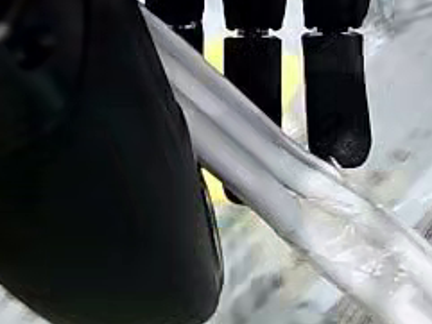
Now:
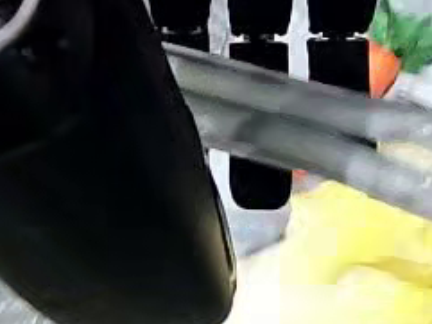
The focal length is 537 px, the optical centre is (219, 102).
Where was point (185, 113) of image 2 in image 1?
on the gripper
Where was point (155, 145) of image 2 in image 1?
on the gripper
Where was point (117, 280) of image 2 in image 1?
on the gripper
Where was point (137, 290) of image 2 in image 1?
on the gripper
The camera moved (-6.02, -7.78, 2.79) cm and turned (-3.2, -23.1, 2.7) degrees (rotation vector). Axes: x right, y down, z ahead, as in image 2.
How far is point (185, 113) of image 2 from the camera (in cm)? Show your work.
In image 1: it moves with the camera, so can't triangulate
Estimated depth ~ 7.3 cm
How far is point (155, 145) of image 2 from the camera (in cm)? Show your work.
In image 1: it moves with the camera, so can't triangulate
Estimated depth ~ 6.5 cm
